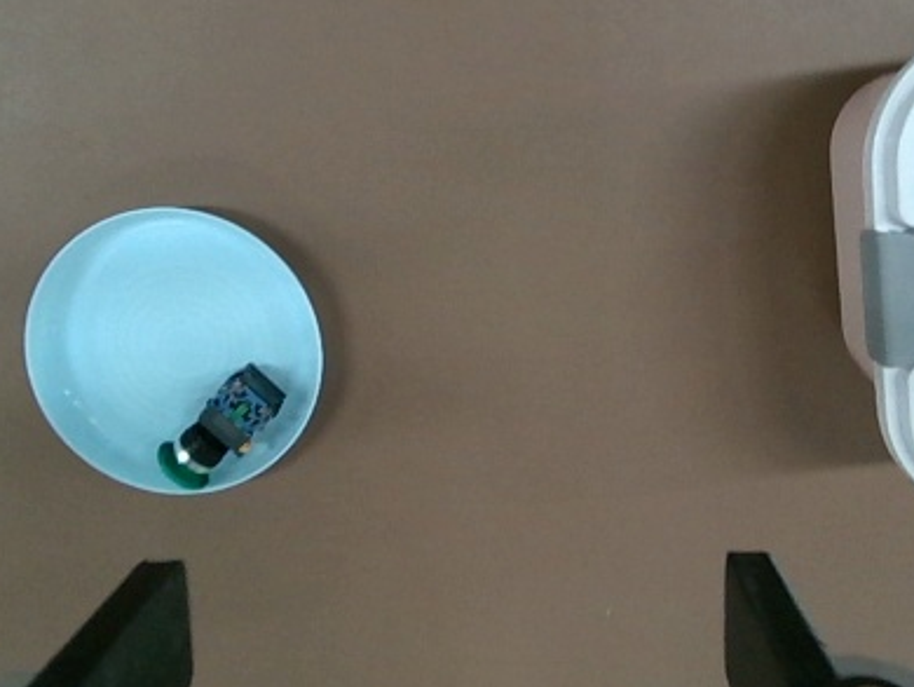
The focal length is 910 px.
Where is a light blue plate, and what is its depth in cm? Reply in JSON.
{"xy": [162, 301], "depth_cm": 57.5}
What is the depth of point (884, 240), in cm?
41.5
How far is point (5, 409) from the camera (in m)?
0.588
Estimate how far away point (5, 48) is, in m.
0.551
